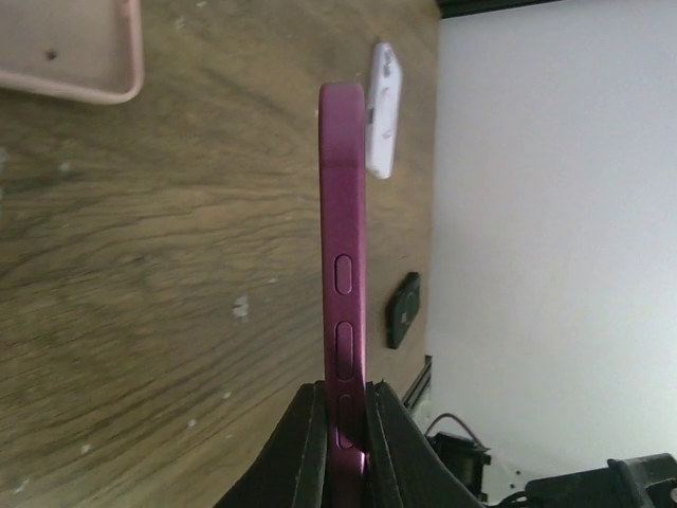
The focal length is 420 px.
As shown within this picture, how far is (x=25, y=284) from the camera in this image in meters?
0.16

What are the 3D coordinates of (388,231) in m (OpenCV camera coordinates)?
(0.065, -0.037, 0.587)

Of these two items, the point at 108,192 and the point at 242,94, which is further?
the point at 242,94

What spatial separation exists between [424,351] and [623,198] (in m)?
0.47

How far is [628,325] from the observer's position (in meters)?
0.77

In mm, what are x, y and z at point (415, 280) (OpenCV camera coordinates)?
(121, 39, 695)

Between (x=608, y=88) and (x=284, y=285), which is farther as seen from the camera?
(x=608, y=88)

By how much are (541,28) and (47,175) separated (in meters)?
0.88

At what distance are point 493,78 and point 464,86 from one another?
0.06m

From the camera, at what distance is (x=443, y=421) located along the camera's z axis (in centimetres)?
92.5

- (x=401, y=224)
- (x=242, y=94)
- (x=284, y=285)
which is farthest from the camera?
(x=401, y=224)

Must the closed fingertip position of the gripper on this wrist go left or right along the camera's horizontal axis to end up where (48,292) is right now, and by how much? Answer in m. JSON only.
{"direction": "left", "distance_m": 0.122}

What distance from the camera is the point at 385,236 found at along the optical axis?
573 millimetres

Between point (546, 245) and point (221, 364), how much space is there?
723 mm

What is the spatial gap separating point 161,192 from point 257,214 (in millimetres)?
88

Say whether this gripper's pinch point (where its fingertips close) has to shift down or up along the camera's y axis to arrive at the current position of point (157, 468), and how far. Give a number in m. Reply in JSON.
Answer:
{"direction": "down", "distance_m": 0.082}

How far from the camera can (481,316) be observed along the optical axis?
34.27 inches

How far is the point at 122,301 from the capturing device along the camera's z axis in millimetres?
201

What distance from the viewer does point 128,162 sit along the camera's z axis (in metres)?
0.20

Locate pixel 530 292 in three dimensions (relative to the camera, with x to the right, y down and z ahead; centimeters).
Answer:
(37.6, 7.0, 82.7)

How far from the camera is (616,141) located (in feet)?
2.44

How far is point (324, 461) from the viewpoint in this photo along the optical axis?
6.9 centimetres

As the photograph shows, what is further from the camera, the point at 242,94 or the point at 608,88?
the point at 608,88

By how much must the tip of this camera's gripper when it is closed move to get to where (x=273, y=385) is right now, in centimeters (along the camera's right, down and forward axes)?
(-5.6, 6.8, 23.8)

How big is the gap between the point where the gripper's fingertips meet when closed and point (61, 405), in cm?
14.9

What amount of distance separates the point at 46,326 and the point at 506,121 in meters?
0.84

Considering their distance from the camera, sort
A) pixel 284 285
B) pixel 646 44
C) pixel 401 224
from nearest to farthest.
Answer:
1. pixel 284 285
2. pixel 401 224
3. pixel 646 44
